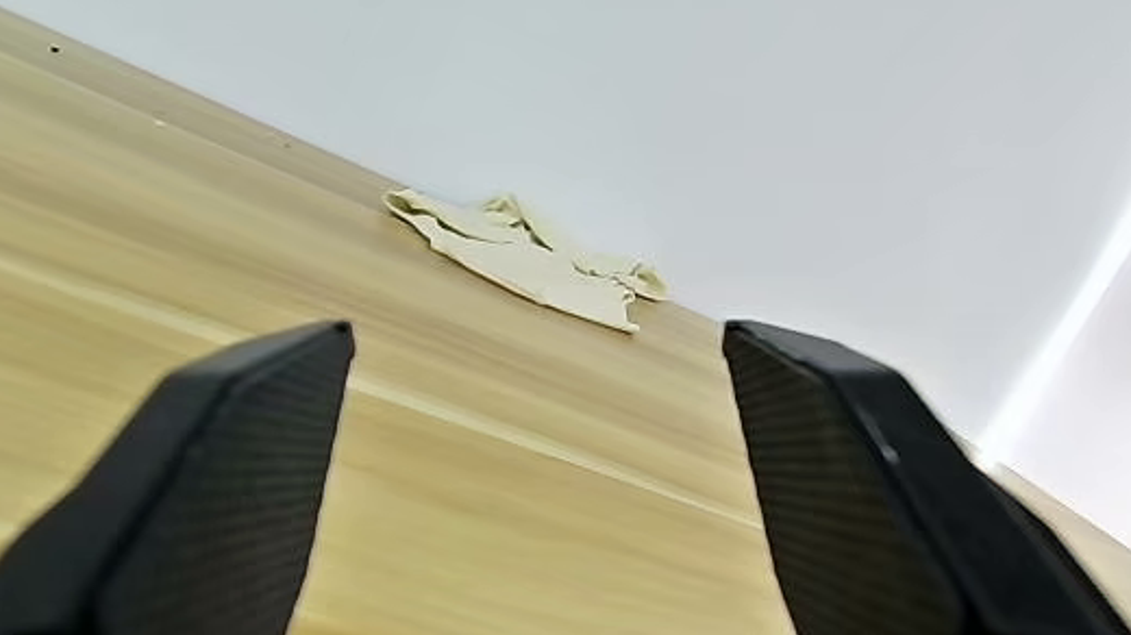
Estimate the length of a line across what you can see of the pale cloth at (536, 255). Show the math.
Physical span ≈ 22.1 cm
Edge pixels: (405, 189), (630, 303)
Apparent span = √((630 - 405)² + (303 - 189)²) = 252 px
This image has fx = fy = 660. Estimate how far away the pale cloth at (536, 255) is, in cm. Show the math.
Depth = focal length · physical span / apparent span = 660 · 22.1 / 252 = 57.9 cm
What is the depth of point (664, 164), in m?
0.629
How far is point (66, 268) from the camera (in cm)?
26.2
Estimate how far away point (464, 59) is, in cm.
57.3
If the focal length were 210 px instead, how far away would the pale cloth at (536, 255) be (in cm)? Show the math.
Depth = focal length · physical span / apparent span = 210 · 22.1 / 252 = 18.4 cm
